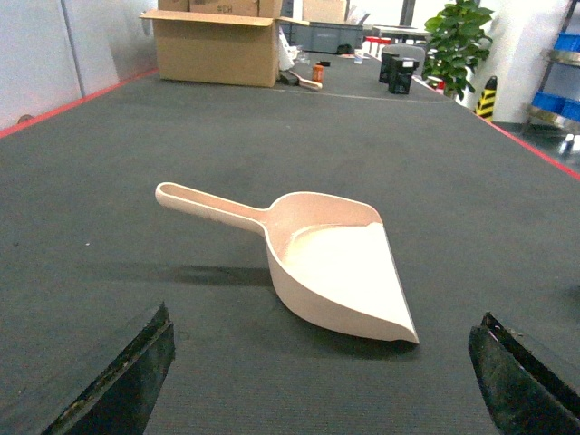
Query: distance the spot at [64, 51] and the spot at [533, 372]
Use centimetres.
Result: 135.0
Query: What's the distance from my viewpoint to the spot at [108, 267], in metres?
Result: 0.425
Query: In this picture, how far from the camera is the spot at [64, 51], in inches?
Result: 42.0
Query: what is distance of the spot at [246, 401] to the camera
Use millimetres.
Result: 294
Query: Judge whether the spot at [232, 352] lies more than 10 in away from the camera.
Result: Yes.
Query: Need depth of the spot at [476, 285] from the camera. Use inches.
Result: 17.3
